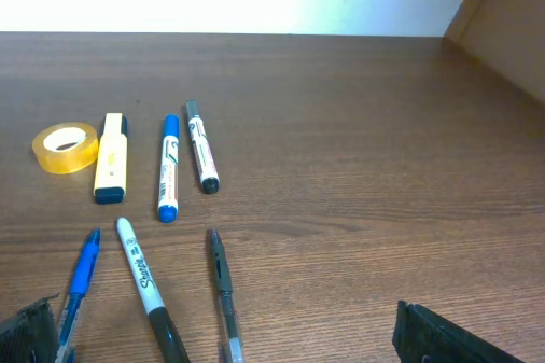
To bring the blue-capped marker @ <171, 125> horizontally closer to the blue marker @ <83, 275>, is moving it leftward in the image the wrong way? Answer: no
If the wrist rolled 180 degrees so the camera is upside down, would the blue marker @ <83, 275> show up to the left or right of the blue-capped marker @ <171, 125>? Answer: right
If paint floods the photo upward from the bottom, does the blue-capped marker @ <171, 125> stay clear of it longer than the blue marker @ <83, 275>? Answer: yes
